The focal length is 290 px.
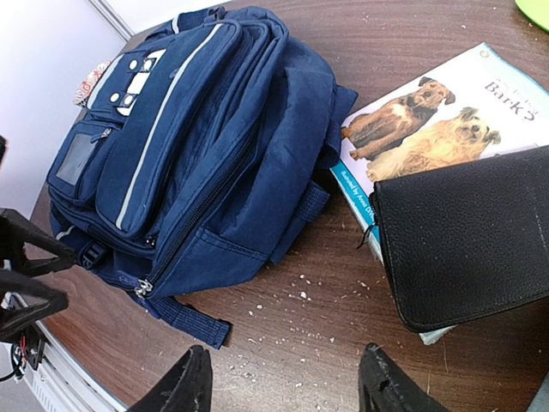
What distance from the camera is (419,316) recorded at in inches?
5.68

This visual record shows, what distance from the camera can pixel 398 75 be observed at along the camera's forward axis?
28.3cm

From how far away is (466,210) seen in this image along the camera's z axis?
0.511ft

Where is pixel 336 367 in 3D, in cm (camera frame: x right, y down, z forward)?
(4.5, 12.6, 19.8)

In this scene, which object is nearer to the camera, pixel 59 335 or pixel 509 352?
pixel 509 352

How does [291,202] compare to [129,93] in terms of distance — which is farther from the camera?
[129,93]

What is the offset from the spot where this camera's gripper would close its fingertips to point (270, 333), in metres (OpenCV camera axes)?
(-0.008, 0.053, 0.136)

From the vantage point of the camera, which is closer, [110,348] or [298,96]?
[298,96]

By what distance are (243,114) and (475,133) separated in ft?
0.611

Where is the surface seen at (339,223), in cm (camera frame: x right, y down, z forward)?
(5.2, 1.6, 24.5)

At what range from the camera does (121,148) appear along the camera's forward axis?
28.4 centimetres

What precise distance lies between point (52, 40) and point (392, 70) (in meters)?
0.766

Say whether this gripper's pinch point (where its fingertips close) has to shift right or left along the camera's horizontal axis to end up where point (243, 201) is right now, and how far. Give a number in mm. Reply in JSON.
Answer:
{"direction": "left", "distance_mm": 24}

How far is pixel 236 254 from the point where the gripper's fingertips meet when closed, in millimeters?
111

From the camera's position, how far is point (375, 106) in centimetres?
24.8

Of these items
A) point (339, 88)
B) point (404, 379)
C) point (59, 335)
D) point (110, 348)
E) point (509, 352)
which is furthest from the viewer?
point (59, 335)

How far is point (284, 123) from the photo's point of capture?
0.595ft

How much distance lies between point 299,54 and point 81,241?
1.075 ft

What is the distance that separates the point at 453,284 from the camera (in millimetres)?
143

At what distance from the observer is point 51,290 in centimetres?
16.0

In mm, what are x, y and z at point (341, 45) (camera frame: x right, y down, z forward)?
(81, -204, 332)

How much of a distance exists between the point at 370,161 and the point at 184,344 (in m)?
0.238

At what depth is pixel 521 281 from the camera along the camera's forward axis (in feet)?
0.415

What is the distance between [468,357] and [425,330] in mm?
72

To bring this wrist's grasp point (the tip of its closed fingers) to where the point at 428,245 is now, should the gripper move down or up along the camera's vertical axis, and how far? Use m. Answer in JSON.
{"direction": "up", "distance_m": 0.030}

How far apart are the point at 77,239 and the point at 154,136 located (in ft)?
0.650

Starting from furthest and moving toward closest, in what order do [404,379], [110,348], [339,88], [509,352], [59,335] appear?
1. [59,335]
2. [110,348]
3. [339,88]
4. [509,352]
5. [404,379]
